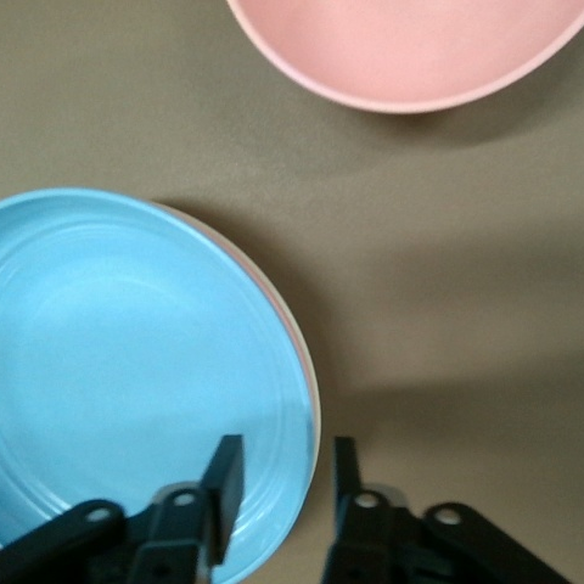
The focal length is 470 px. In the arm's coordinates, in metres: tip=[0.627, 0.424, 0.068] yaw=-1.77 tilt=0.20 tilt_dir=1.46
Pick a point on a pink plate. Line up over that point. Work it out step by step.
Pink plate: at (378, 55)
Going straight down, the gripper lands at: (309, 426)
Offset right in the picture ~ 0.027 m
Offset up in the picture ~ 0.149 m
Picture right, in the arm's axes = (cos(yaw), sin(yaw)) = (cos(-1.77), sin(-1.77)) = (-0.198, -0.980)
Picture up, in the arm's axes = (-sin(yaw), cos(yaw)) = (0.980, -0.198)
Move = offset right * picture right + offset up * picture up = 0.027 * (-0.198, -0.980) + 0.149 * (0.980, -0.198) = (0.141, -0.056) m
New position = tip + move = (0.627, 0.424) + (0.141, -0.056) = (0.768, 0.368) m
Length of the move = sqrt(0.141**2 + (-0.056)**2) = 0.152 m
Lined up already (within 0.02 m)? 0.152 >= 0.02, so no
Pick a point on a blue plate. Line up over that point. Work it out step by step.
Blue plate: at (105, 337)
Going straight down, the gripper lands at: (309, 426)
Offset right in the picture ~ -0.107 m
Offset up in the picture ~ 0.029 m
Picture right, in the arm's axes = (cos(yaw), sin(yaw)) = (cos(-1.77), sin(-1.77)) = (-0.198, -0.980)
Picture up, in the arm's axes = (-sin(yaw), cos(yaw)) = (0.980, -0.198)
Move = offset right * picture right + offset up * picture up = -0.107 * (-0.198, -0.980) + 0.029 * (0.980, -0.198) = (0.050, 0.099) m
New position = tip + move = (0.627, 0.424) + (0.050, 0.099) = (0.677, 0.523) m
Length of the move = sqrt(0.050**2 + 0.099**2) = 0.111 m
Lined up already (within 0.02 m)? 0.111 >= 0.02, so no
